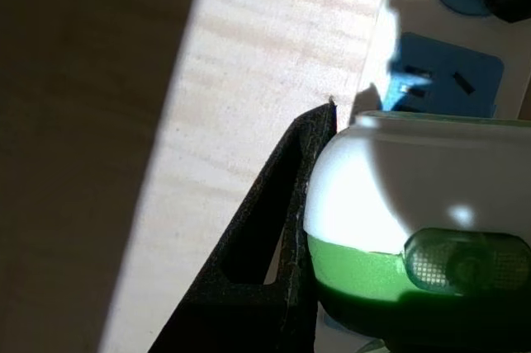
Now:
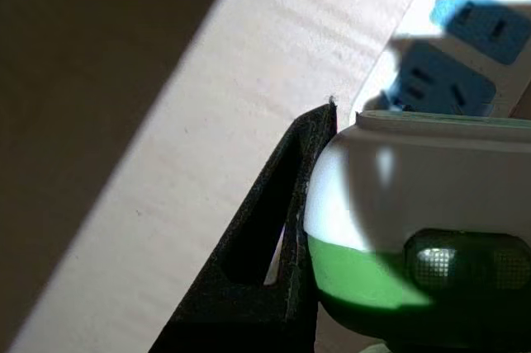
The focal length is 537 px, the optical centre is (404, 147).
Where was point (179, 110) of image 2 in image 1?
[136, 316]
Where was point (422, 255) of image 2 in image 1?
moved
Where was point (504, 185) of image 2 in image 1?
on the gripper
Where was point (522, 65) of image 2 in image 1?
hidden
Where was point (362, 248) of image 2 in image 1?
moved
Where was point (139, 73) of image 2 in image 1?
[87, 287]
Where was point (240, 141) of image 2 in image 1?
hidden
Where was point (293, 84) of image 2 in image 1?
hidden
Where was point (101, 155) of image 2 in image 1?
out of view
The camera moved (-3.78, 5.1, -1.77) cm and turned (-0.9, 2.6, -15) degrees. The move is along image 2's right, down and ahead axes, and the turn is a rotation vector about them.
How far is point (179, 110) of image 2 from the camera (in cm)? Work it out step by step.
Match in image 1: (136, 316)
Lens distortion: small
Corrected for the turn = (136, 316) rotated by (0.9, -2.6, 15) degrees = (71, 231)
Shift in y = 231 − 110 = 121 px
Pixels from centre = 231 − 147 = 84 px
Depth = (focal length × move down − pixels from centre × move ahead) / shift = (537 × 5.1 − 84 × (-1.77)) / 121 = (2738.7 − (-148.68)) / 121 = 2887.38 / 121 = 23.9 cm
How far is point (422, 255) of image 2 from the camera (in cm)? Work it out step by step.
Match in image 1: it moved, so can't triangulate
Estimated depth ≈ 7.7 cm
